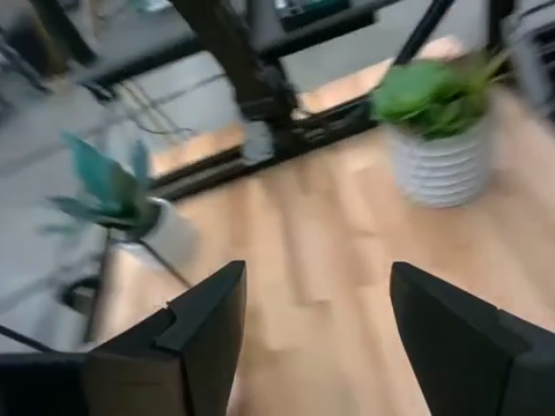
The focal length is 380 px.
How far does the camera sit from the white pot at (442, 145) (meters)? No need to be exact. Digits only.
Answer:
0.44
Who is nearer to the camera, the spot at pixel (162, 303) or the spot at pixel (206, 171)?
Answer:
spot at pixel (162, 303)
Depth estimate for the spot at pixel (350, 173), please. (in meters) No need to be exact. Digits only.
Answer:
0.60
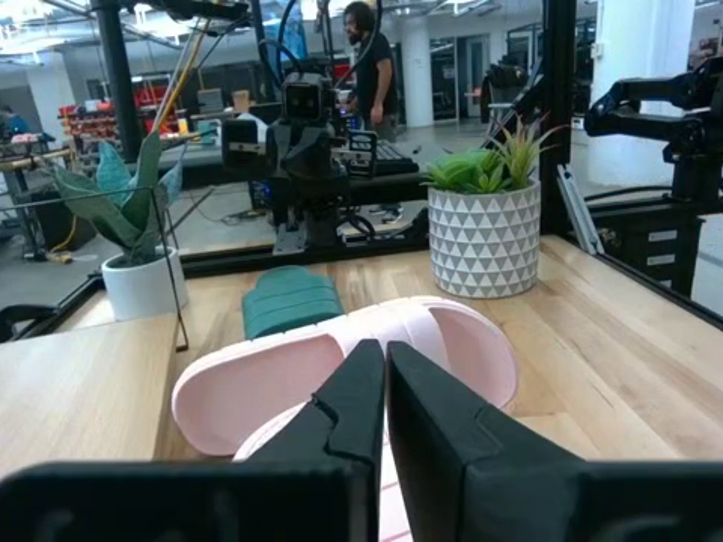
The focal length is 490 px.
How far does the camera sit from the spot at pixel (512, 371) (meters)? No need to be exact. Digits only.
Answer:
0.36
Who is nearer to the camera, the spot at pixel (29, 404) or the spot at pixel (273, 450)?
Answer:
spot at pixel (273, 450)
Depth estimate for the spot at pixel (671, 413), please. (in meters) No need to be exact. Digits only.
Answer:
0.44
